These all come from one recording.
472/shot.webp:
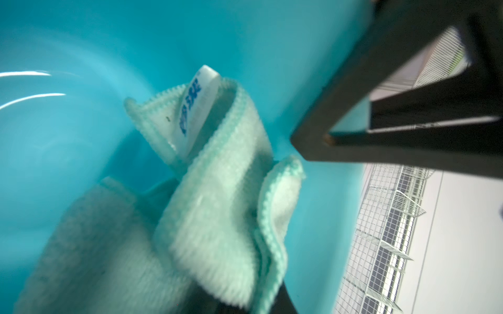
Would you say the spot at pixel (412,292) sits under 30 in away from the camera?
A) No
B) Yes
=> B)
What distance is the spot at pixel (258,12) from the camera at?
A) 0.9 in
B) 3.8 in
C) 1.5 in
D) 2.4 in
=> D)
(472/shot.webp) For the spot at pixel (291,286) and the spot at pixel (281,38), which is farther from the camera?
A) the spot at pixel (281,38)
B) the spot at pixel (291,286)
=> B)
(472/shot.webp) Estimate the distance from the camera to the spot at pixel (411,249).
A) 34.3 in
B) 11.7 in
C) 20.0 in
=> C)
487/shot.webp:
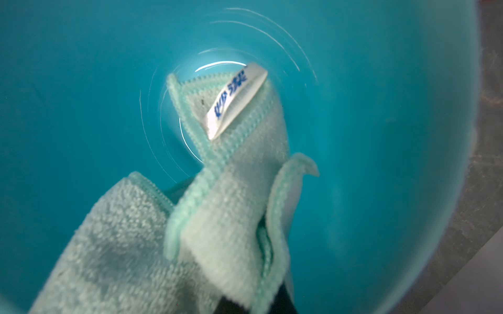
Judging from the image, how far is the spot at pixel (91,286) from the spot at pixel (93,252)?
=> 0.4 in
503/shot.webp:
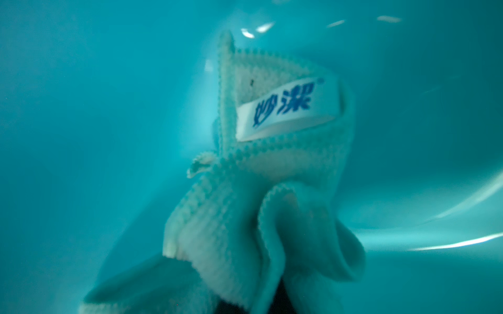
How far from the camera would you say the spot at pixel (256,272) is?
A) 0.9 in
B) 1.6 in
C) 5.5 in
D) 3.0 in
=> D)
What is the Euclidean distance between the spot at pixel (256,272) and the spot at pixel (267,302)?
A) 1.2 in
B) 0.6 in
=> B)
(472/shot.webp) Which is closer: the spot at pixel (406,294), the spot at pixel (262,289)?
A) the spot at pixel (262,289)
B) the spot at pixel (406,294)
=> A)
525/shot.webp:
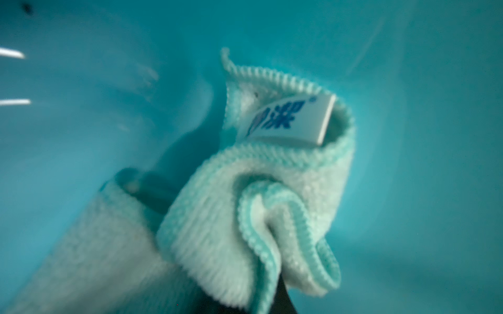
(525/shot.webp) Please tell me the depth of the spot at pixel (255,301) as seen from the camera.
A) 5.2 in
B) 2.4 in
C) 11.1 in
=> B)
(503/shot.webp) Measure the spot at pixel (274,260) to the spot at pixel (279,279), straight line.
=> 0.3 in
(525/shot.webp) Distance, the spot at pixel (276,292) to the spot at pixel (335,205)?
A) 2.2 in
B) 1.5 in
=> B)
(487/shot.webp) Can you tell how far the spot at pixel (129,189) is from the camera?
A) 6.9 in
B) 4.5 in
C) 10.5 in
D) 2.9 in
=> D)
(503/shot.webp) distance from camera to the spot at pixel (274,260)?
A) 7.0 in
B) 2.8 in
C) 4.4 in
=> B)
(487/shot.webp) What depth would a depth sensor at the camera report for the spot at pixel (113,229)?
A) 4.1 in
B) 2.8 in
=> B)
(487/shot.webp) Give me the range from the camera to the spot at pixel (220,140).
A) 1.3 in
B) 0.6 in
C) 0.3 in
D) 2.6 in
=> D)
